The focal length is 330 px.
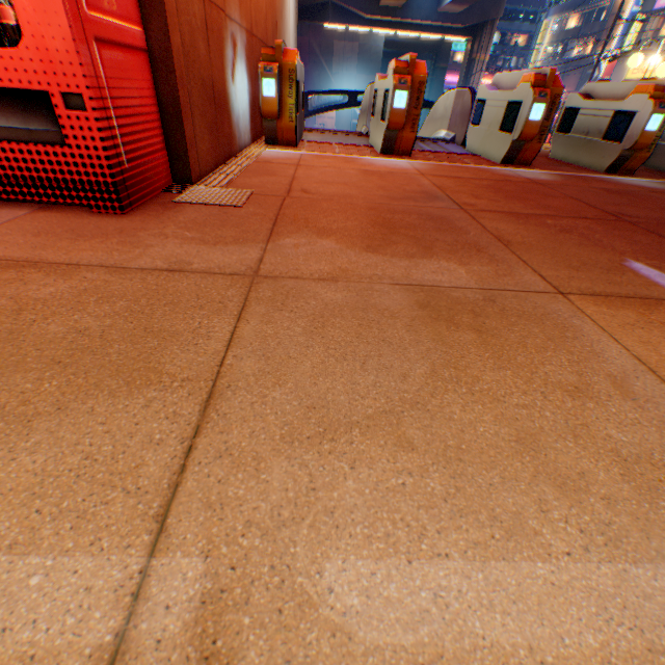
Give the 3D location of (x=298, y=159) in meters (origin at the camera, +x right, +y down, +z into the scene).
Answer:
(-0.44, -2.27, 4.36)

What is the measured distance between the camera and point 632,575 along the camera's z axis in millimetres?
661

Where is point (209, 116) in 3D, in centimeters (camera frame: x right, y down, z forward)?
(-115, -202, 311)

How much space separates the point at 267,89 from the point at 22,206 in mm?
3547

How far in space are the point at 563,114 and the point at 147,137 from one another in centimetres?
758

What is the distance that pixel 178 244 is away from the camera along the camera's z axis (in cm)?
182

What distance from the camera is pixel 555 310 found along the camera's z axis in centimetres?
153

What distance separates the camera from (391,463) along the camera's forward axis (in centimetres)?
82

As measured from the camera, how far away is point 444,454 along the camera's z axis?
86 cm

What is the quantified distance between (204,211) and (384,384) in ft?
6.37

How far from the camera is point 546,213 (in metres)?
2.99

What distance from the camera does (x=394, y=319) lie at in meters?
1.36

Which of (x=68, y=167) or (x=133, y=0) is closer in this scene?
(x=68, y=167)

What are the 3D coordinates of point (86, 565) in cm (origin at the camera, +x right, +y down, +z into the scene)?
(-45, 43, 61)

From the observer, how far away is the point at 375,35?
39.7 metres

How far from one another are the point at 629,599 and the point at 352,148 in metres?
6.22

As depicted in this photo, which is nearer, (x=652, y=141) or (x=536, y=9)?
(x=652, y=141)

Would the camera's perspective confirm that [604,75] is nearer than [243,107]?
No

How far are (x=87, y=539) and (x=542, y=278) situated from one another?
211 cm

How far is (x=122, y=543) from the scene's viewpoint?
640 millimetres

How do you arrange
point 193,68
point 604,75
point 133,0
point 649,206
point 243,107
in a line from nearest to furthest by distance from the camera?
1. point 133,0
2. point 193,68
3. point 649,206
4. point 243,107
5. point 604,75

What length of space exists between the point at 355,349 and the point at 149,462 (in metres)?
0.70

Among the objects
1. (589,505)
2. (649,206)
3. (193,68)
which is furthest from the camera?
(649,206)
